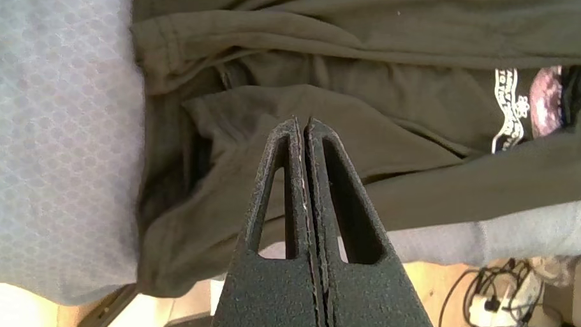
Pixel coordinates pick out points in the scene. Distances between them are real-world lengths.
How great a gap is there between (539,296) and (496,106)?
3.500ft

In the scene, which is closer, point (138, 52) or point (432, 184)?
point (138, 52)

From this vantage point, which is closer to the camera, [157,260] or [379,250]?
[379,250]

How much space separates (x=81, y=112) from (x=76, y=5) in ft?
0.19

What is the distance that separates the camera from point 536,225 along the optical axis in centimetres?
44.8

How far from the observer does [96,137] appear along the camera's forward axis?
23.1cm

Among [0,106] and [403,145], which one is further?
[403,145]

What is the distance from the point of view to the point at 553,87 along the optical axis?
0.43 metres

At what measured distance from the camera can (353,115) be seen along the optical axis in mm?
282

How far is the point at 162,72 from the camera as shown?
22.1cm

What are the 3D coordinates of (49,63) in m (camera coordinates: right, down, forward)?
(-0.130, -0.054, 0.215)

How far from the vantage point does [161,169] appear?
0.24m

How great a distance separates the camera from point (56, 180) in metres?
0.23

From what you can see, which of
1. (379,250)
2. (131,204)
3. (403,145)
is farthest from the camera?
(403,145)

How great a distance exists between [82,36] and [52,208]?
3.94 inches

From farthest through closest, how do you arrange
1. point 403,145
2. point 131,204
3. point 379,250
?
1. point 403,145
2. point 131,204
3. point 379,250

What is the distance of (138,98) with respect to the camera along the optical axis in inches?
9.38

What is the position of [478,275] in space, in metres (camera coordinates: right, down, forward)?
(0.485, 0.290, 1.122)

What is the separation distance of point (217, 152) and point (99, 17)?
10.0cm

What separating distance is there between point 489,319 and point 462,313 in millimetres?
79

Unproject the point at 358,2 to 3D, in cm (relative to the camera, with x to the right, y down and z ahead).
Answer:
(4.4, -10.6, 27.5)

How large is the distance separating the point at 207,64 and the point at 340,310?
7.75 inches

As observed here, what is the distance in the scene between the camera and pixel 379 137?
0.29 meters
